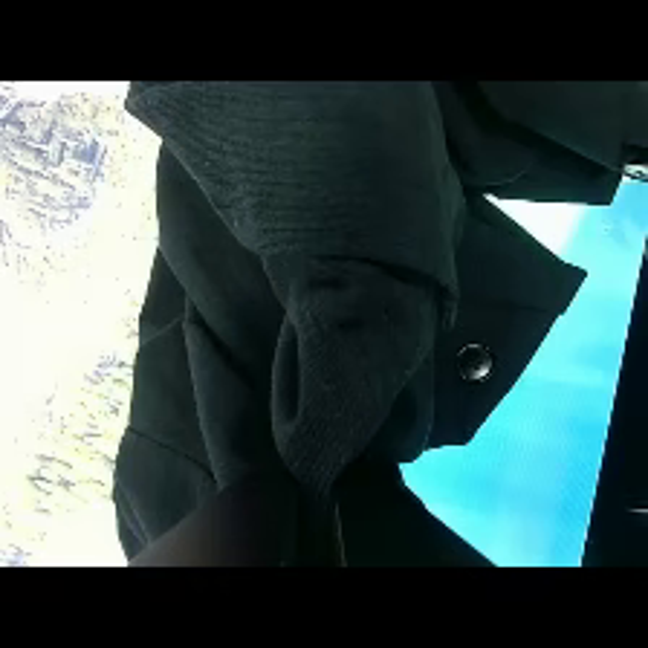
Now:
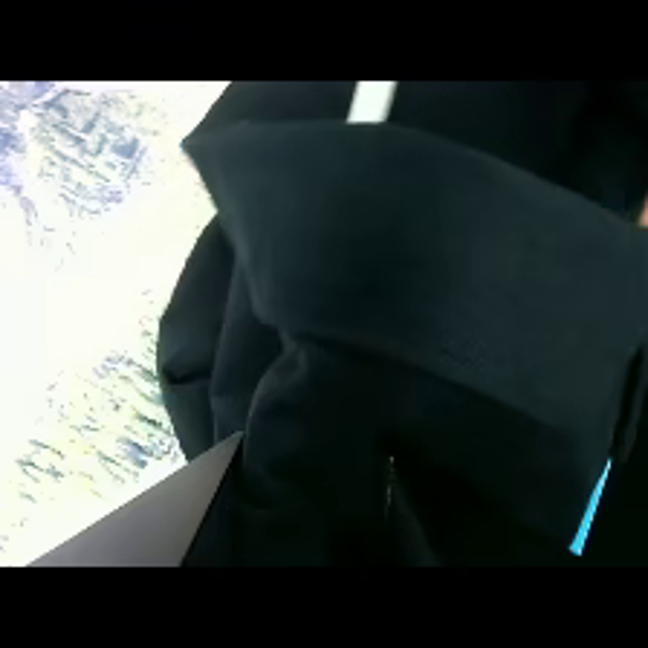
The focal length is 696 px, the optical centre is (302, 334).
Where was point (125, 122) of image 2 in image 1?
[82, 127]
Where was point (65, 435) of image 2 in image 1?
[69, 445]
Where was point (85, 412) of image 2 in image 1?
[85, 420]
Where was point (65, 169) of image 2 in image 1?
[30, 183]
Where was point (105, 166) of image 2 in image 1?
[69, 173]
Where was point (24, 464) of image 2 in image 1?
[35, 479]
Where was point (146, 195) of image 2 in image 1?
[114, 195]
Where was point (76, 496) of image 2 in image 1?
[90, 503]
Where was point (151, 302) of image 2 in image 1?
[133, 301]
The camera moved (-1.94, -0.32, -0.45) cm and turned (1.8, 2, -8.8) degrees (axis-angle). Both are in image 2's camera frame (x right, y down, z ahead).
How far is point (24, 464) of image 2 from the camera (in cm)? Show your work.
Same point in image 1: (35, 479)
Lens distortion: small
With the camera's turn undone = (35, 479) rotated by (-1.8, -2, 8.8) degrees = (-16, 459)
Parallax in x = -16 - 24 = -40 px
Pixels from centre = -16 - 302 = -318 px
Depth = (focal length · move right - pixels from centre · move ahead) / parallax = (696 · (-1.94) - (-318) · (-0.45)) / (-40) = (-1350.24 - 143.1) / (-40) = -1493.34 / (-40) = 37.3 cm
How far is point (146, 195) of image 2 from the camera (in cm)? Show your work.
Same point in image 1: (114, 195)
Lens distortion: small
With the camera's turn undone = (114, 195) rotated by (-1.8, -2, 8.8) degrees = (111, 187)
Parallax in x = 111 - 146 = -35 px
Pixels from centre = 111 - 302 = -191 px
Depth = (focal length · move right - pixels from centre · move ahead) / parallax = (696 · (-1.94) - (-191) · (-0.45)) / (-35) = (-1350.24 - 85.95) / (-35) = -1436.19 / (-35) = 41.0 cm
